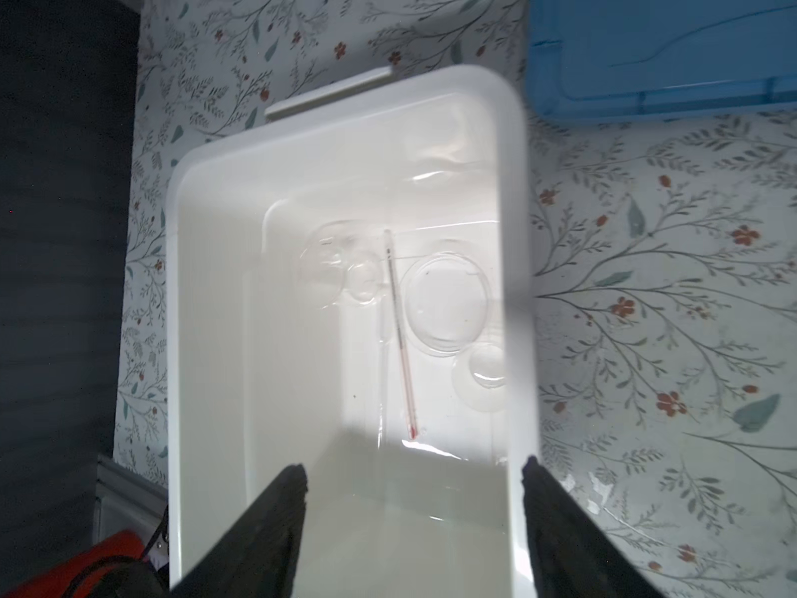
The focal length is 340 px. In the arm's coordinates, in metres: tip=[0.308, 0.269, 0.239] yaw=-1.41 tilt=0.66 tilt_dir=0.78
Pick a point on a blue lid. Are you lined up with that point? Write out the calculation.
Blue lid: at (626, 59)
Where the gripper would land, going straight down: (514, 364)
Offset right in the image: about 0.094 m
Offset up in the image: about 0.233 m
Image right, in the arm's axes = (cos(yaw), sin(yaw)) = (cos(-1.41), sin(-1.41)) = (0.160, -0.987)
Image up, in the arm's axes = (-sin(yaw), cos(yaw)) = (0.987, 0.160)
Move = offset right * image right + offset up * image up = 0.094 * (0.160, -0.987) + 0.233 * (0.987, 0.160) = (0.245, -0.055) m
Goal = tip + move = (0.308, 0.269) + (0.245, -0.055) = (0.553, 0.214) m
Length of the move = sqrt(0.245^2 + (-0.055)^2) = 0.251 m
Lined up (within 0.02 m)? 0.251 >= 0.02, so no
